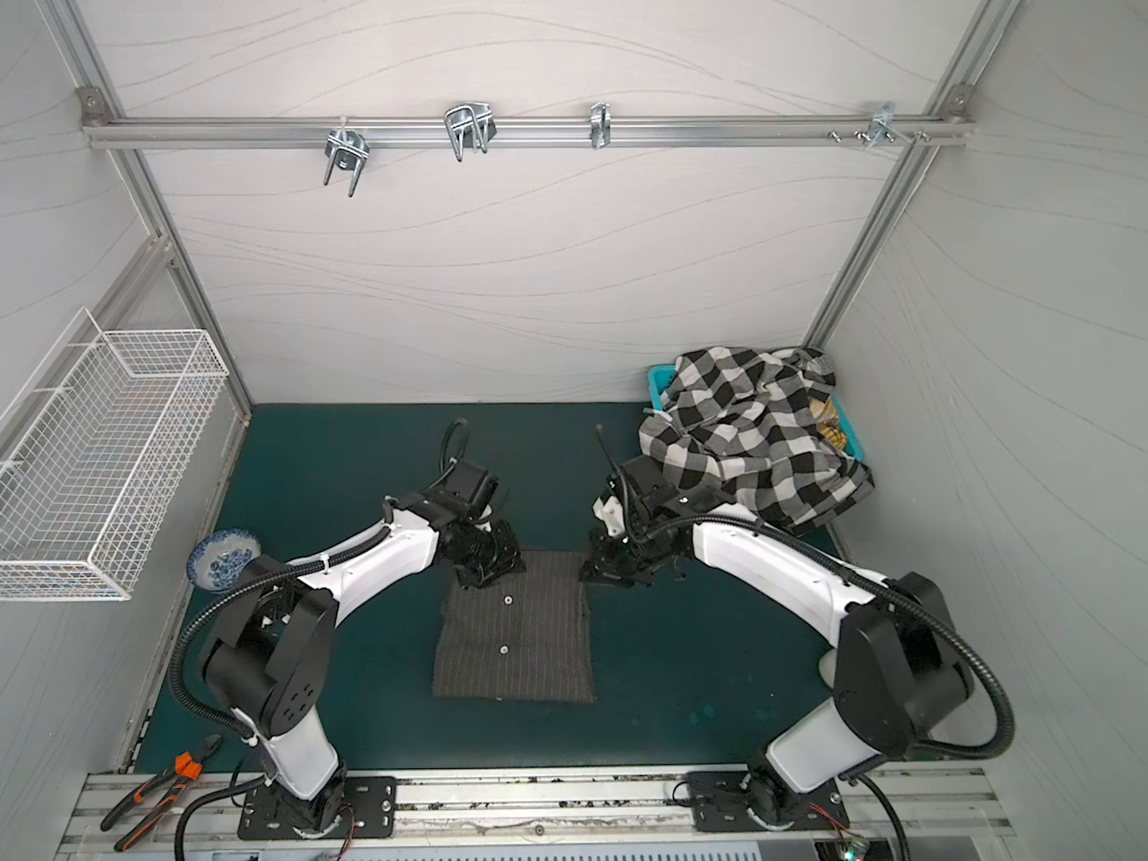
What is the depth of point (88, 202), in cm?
79.6
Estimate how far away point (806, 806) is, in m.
0.693
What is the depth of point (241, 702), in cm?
46.7
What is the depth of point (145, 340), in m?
0.784
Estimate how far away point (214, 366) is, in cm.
80.2
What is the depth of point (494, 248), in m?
0.984
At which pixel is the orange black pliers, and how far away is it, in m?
(189, 766), 0.768 m
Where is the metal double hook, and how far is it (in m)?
(467, 125), 0.792 m
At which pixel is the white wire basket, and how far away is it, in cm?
(65, 495), 69.5 cm
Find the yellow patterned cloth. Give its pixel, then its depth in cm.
(824, 413), 108.0 cm
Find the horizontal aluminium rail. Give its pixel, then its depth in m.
(853, 129), 0.819 m
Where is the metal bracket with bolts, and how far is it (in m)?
(880, 128), 0.792 m
